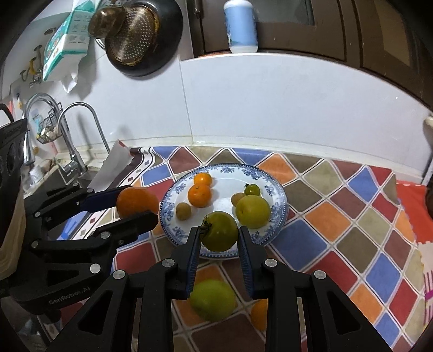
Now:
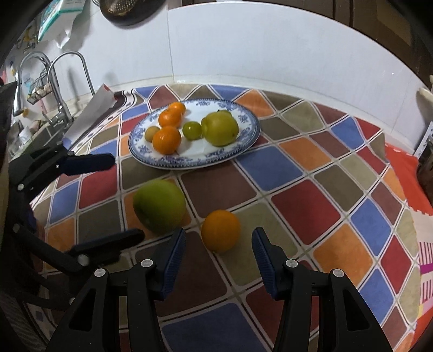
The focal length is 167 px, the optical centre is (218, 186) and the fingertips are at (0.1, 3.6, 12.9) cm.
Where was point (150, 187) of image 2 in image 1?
[206, 292]
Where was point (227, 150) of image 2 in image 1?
[261, 234]
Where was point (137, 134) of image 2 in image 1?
[167, 210]
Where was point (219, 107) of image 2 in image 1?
[245, 176]
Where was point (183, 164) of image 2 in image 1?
[224, 254]
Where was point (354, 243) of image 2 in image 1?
[367, 298]
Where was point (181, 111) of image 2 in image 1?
[209, 185]
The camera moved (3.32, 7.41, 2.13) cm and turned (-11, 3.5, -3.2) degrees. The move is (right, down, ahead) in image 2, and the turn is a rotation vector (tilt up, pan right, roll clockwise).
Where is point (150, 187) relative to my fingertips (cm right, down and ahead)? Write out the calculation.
Match in image 1: (206, 292)
Lens distortion: too large to triangulate
Estimated depth ≈ 13.7 cm
Right of the camera ≈ -5.9 cm
Down from the camera ≈ 0.1 cm
From the fingertips = (right, down, depth) - fingertips = (-5.9, 0.1, 13.7) - (0.1, 3.6, 12.9) = (-6.0, -3.5, 0.8) cm
Between the fingers? no
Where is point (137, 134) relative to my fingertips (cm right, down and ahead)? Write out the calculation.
Match in image 1: (167, 210)
Lens distortion: too large to triangulate
Estimated depth ≈ 25.5 cm
Right of the camera ≈ -14.0 cm
Down from the camera ≈ -9.0 cm
From the fingertips = (right, down, depth) - fingertips = (-14.0, -9.0, 25.5) - (0.1, 3.6, 12.9) = (-14.1, -12.6, 12.6) cm
Between the fingers? no
